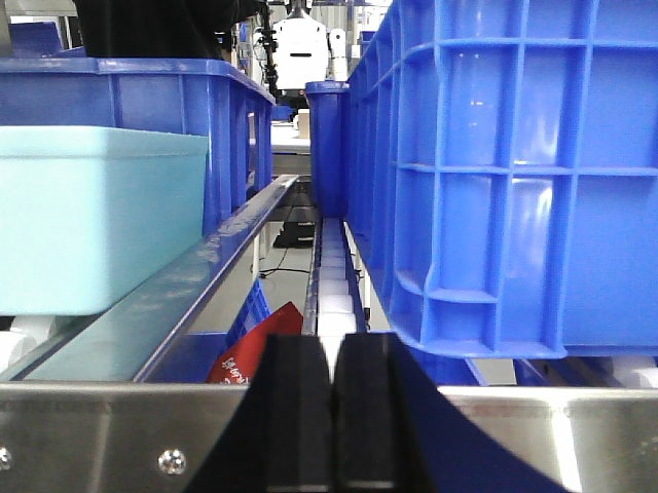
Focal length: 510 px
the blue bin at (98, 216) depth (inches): 11.0
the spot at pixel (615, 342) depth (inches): 9.4
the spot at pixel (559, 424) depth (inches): 7.2
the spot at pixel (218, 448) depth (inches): 2.9
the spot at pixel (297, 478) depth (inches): 2.7
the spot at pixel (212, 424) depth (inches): 7.1
